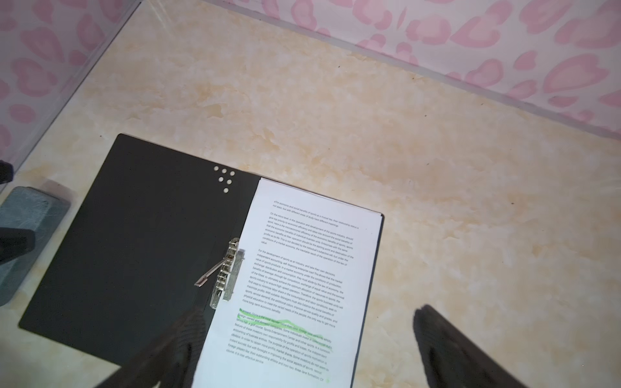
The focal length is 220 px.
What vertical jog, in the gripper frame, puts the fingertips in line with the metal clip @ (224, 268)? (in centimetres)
The up/down offset of the metal clip @ (224, 268) from the tool axis, in the gripper's own frame, is 16.1 cm down.

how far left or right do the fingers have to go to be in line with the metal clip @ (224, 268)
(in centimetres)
Roughly 12.6 cm to the left for the metal clip @ (224, 268).

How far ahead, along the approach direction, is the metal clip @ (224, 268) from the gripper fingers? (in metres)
About 0.192 m along the axis.

